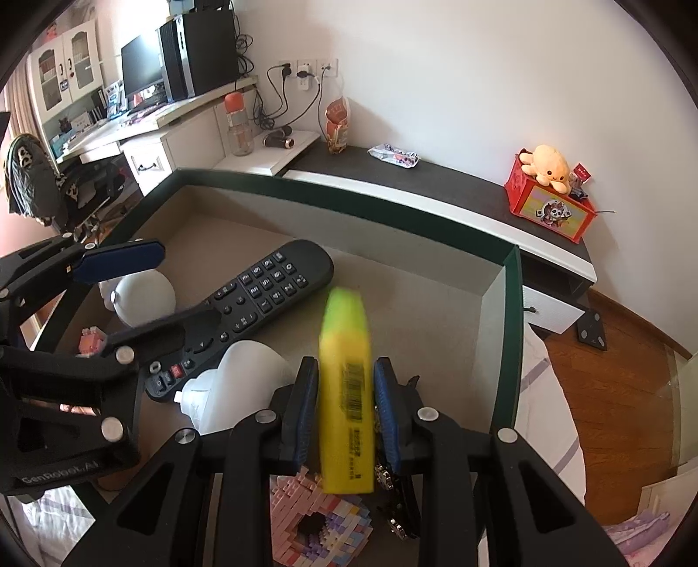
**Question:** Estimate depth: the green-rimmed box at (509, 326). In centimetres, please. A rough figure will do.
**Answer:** 12 cm

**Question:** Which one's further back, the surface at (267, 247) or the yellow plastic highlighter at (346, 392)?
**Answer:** the surface at (267, 247)

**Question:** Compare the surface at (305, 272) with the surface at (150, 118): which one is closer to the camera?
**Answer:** the surface at (305, 272)

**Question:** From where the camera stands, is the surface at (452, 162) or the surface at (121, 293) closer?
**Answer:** the surface at (121, 293)

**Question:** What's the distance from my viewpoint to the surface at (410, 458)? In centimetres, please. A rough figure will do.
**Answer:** 6 cm

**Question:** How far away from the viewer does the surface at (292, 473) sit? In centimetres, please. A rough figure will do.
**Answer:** 6 cm

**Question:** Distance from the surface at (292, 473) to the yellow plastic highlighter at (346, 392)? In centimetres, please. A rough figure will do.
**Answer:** 4 cm

